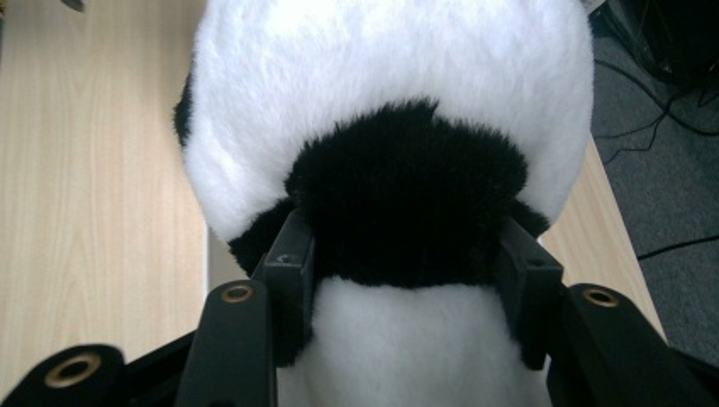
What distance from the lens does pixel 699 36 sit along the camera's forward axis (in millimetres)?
1212

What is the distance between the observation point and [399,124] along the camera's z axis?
78 millimetres

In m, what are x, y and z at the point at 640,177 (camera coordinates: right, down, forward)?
(0.918, -0.086, 1.197)

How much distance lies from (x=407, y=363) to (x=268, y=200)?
0.163ft

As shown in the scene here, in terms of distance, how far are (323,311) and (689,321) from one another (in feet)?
4.731

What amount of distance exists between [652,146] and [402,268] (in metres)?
1.528

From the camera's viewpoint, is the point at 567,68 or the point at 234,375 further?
the point at 567,68

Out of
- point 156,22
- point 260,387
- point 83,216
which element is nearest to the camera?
point 260,387

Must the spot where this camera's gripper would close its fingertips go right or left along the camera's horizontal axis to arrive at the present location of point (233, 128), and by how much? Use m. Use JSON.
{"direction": "left", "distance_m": 0.038}

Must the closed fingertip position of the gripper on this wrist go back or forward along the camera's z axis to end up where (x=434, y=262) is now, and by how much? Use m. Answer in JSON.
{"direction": "back", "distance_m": 0.030}

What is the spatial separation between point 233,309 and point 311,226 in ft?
0.098

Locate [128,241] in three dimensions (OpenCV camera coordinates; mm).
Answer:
(-203, 33, 322)

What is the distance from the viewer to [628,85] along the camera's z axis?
51.08 inches

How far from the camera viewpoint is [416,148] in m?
0.078

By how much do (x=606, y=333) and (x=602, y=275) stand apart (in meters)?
0.386

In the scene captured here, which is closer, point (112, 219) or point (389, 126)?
point (389, 126)

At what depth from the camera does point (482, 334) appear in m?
0.076

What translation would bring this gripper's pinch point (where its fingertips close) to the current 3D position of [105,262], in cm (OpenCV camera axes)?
(-22.7, 4.4, 20.2)

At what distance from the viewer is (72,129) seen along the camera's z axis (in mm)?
342

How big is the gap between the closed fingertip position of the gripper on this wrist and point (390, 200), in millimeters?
32

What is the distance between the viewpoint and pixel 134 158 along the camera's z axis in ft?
1.126

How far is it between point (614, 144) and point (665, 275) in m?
0.436

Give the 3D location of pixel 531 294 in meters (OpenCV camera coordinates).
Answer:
(0.034, 0.018, 0.072)

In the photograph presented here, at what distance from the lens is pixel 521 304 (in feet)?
0.237

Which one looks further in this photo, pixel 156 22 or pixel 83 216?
pixel 156 22

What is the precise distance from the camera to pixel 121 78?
1.191ft

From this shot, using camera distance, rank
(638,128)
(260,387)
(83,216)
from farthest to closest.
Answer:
(638,128) > (83,216) > (260,387)
